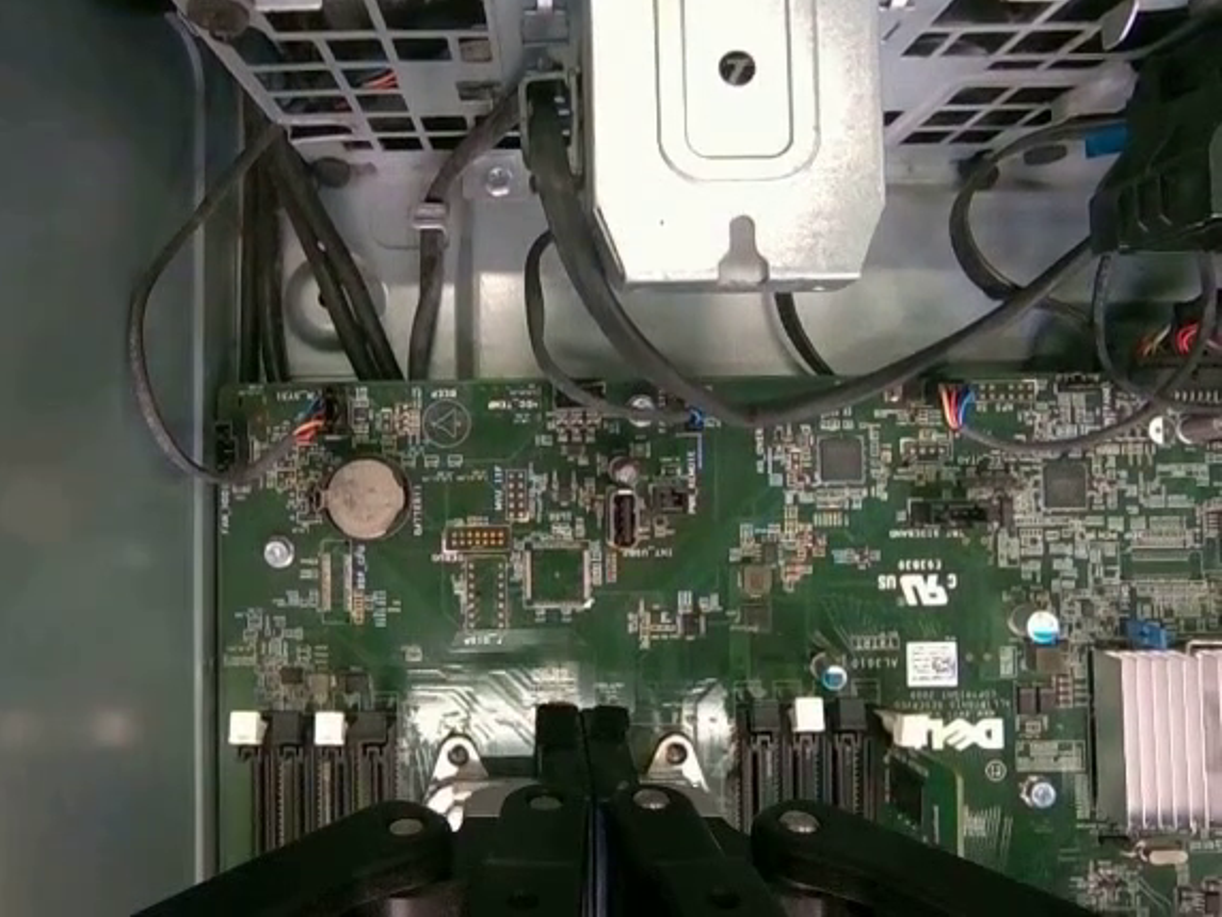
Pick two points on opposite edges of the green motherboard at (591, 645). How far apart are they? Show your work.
True size ≈ 24.7 cm
Edges: (220, 641), (1190, 652)
Size in the image = √((1190 - 220)² + (652 - 641)²) = 970 px
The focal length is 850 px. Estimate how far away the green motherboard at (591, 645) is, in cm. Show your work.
Distance from the camera = focal length · true size / size in the image = 850 · 24.7 / 970 = 21.6 cm
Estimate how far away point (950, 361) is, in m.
0.224
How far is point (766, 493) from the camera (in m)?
0.218
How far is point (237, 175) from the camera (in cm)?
20.4
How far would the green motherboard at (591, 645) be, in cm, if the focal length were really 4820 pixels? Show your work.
Distance from the camera = focal length · true size / size in the image = 4820 · 24.7 / 970 = 122.7 cm
